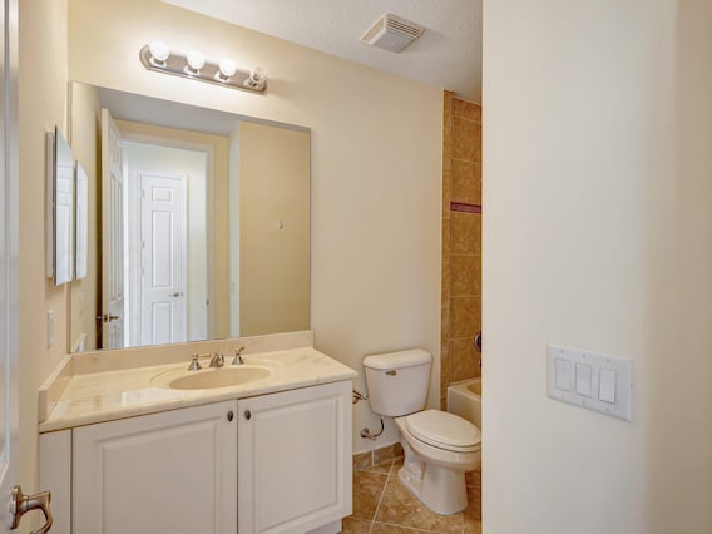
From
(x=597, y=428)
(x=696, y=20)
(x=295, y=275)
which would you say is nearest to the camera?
(x=696, y=20)

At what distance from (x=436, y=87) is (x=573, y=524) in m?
2.61

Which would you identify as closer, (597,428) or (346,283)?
(597,428)

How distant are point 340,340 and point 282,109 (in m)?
1.40

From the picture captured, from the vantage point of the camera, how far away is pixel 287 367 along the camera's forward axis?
1861mm

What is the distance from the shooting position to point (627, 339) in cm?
76

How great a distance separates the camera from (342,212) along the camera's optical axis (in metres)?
2.37

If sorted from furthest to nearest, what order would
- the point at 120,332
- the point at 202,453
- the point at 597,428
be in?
the point at 120,332 > the point at 202,453 > the point at 597,428

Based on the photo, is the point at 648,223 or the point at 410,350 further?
the point at 410,350

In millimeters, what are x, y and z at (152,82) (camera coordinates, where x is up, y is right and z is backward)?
(875, -961, -1831)

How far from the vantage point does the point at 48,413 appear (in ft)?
4.08

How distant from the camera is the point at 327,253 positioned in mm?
2317

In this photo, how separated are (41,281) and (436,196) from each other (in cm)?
224

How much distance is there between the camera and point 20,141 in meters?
1.00

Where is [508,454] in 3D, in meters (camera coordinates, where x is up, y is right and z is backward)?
(-0.50, 0.41, -1.00)

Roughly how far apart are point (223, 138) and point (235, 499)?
1695 millimetres

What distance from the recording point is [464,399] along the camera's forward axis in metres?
2.59

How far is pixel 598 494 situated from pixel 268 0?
2224mm

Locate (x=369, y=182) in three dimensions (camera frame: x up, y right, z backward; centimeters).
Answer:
(55, 9, -245)

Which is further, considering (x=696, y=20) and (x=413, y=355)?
(x=413, y=355)

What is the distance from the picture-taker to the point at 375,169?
2.47 meters

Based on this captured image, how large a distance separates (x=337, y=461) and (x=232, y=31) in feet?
7.29

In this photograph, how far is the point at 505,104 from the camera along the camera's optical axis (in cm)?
100
